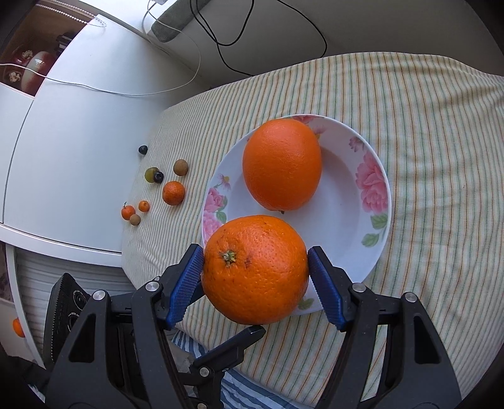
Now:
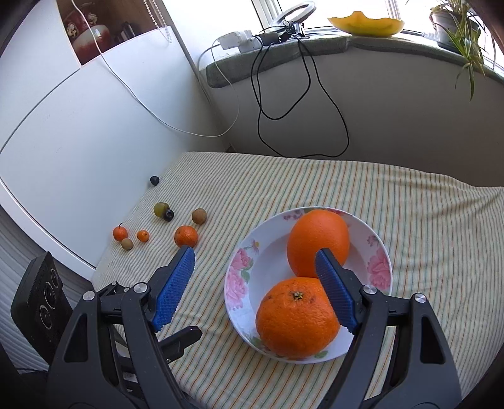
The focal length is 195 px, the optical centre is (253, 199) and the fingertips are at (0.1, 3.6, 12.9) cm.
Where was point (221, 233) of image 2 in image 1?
[202, 177]
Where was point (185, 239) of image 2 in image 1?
[170, 196]
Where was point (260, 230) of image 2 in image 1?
[226, 163]
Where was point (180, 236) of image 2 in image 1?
[165, 194]
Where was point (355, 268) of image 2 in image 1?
[342, 183]
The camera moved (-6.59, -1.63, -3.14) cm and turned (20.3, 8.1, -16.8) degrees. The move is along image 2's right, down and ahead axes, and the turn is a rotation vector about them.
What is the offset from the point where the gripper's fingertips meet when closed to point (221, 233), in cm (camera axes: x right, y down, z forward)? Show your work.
In image 1: (202, 177)
Lens distortion: small
Without the rotation = (202, 177) rotated by (-20.3, -8.1, 16.8) degrees = (169, 228)
Shift in x = 169 - 221 = -52 px
Pixels from centre = 169 - 253 = -84 px
Depth = (focal length * move right - pixels from centre * move ahead) / shift = (195 * (-6.59) - (-84) * (-3.14)) / (-52) = (-1285.05 - 263.76) / (-52) = -1548.81 / (-52) = 29.8 cm
Right of the camera ≈ -5.1 cm
Down from the camera ≈ 5.3 cm
From the fingertips = (right, down, depth) - fingertips = (-5.1, 5.3, 29.8) - (0.1, 3.6, 12.9) = (-5.2, 1.7, 16.9) cm
Between the fingers? no
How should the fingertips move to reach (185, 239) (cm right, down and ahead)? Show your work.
In image 1: (170, 196)
Lens distortion: small
Without the rotation = (170, 196) rotated by (-20.3, -8.1, 16.8) degrees = (126, 237)
Shift in x = 126 - 185 = -59 px
Pixels from centre = 126 - 253 = -127 px
Depth = (focal length * move right - pixels from centre * move ahead) / shift = (195 * (-6.59) - (-127) * (-3.14)) / (-59) = (-1285.05 - 398.78) / (-59) = -1683.83 / (-59) = 28.5 cm
Right of the camera ≈ -10.7 cm
Down from the camera ≈ 6.2 cm
From the fingertips = (right, down, depth) - fingertips = (-10.7, 6.2, 28.5) - (0.1, 3.6, 12.9) = (-10.8, 2.6, 15.6) cm
Between the fingers? no
